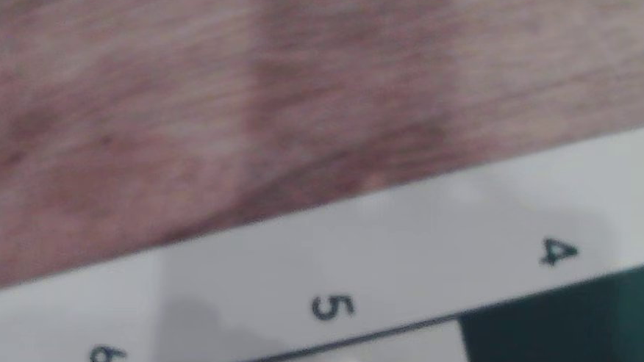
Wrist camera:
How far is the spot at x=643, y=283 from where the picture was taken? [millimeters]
The estimated depth of the spot at x=643, y=283 from the camera is 143 mm.
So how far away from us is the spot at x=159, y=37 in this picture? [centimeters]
The z-distance from the camera to the spot at x=159, y=37 is 16.5 cm.
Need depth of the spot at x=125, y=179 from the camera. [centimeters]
From the lens, the spot at x=125, y=179 is about 15.7 cm away.
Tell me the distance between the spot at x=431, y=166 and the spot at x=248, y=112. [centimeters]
Measured point to point, the spot at x=431, y=166 and the spot at x=248, y=112 are 3.3 cm apart.
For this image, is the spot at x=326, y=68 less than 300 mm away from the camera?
Yes.
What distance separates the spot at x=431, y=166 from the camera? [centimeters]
The range from the camera to the spot at x=431, y=166 is 15.3 cm.
